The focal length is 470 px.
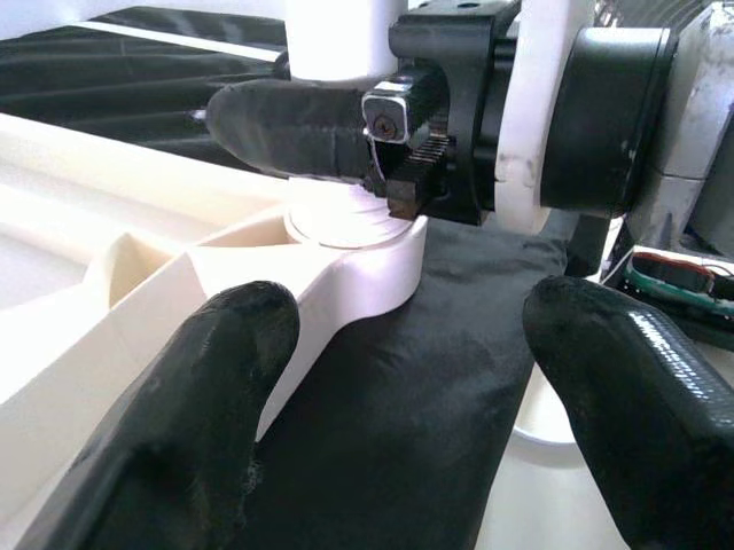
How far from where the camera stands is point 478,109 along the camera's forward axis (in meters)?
0.106

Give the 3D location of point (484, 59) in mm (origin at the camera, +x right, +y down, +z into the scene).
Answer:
(25, -46, 101)

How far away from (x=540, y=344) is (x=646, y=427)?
2.9 centimetres

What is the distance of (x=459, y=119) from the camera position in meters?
0.108

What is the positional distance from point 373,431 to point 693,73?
0.511 ft

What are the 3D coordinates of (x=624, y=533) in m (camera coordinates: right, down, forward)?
(0.036, 0.037, 0.066)

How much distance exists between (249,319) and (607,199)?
3.19 inches

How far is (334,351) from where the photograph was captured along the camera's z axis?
0.222 metres

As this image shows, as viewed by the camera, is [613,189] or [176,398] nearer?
[176,398]

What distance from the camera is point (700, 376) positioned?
61mm

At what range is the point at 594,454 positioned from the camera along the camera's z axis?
73 millimetres

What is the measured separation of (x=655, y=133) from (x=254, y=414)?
0.310 ft

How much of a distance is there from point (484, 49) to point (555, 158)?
28 mm

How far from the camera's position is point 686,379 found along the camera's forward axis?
2.41 inches

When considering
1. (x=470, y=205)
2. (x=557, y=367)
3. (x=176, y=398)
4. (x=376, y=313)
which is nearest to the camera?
(x=176, y=398)

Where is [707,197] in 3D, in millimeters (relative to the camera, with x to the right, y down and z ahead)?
(63, -14, 87)

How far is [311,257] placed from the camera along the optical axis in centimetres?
20.3

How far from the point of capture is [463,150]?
0.111 metres

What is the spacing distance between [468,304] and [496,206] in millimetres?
131

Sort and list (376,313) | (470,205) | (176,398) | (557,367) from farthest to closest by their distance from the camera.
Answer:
1. (376,313)
2. (470,205)
3. (557,367)
4. (176,398)

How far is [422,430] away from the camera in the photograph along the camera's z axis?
0.187 metres

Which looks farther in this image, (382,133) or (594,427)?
(382,133)
